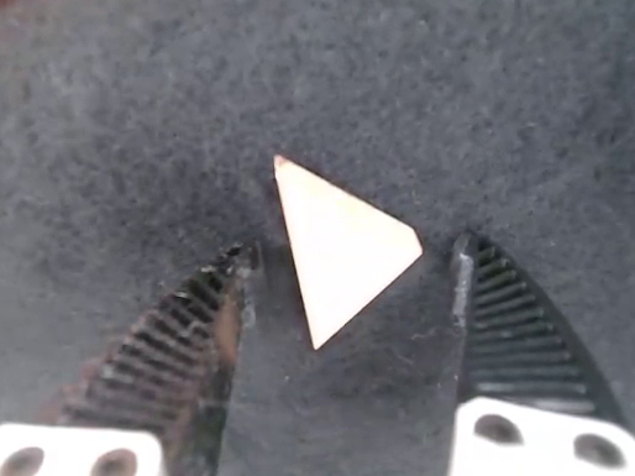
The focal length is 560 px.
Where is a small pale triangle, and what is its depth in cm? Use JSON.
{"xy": [345, 246], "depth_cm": 11.9}
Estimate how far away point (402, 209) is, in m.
0.114
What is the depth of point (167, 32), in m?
0.097
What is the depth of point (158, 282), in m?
0.123
